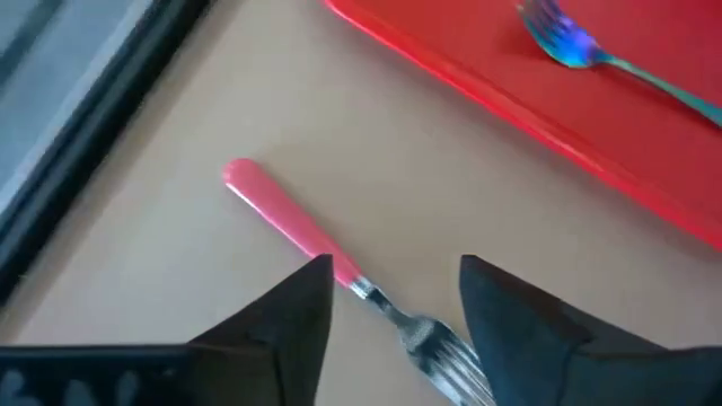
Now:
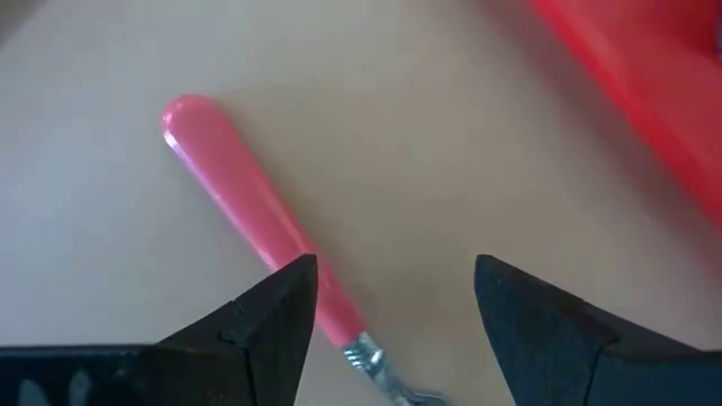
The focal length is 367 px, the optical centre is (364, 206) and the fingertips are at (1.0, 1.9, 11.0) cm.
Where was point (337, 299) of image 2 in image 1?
[347, 261]
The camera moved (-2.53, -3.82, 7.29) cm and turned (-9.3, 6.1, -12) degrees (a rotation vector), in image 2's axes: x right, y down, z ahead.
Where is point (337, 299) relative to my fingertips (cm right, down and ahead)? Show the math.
Match in image 1: (347, 261)
Lens distortion: small
Without the rotation = (347, 261) rotated by (9.3, -6.1, 12) degrees = (303, 193)
Disparity in y = 193 - 299 = -106 px
Pixels from centre = 193 - 206 = -13 px
Depth = (focal length · move down - pixels from centre · move ahead) / disparity = (367 · (-3.82) - (-13) · 7.29) / (-106) = (-1401.94 - (-94.77)) / (-106) = -1307.17 / (-106) = 12.3 cm
Right of the camera = (x - centre x) · depth / focal length = (337 - 364) · 12.3 / 367 = -0.9 cm
Down from the camera = (y - centre y) · depth / focal length = (299 - 206) · 12.3 / 367 = 3.1 cm
Offset = (right, down, depth) - fingertips = (-0.9, 3.1, 12.3) - (1.0, 1.9, 11.0) = (-1.9, 1.2, 1.3) cm
Would the fingertips close on that exact spot? maybe
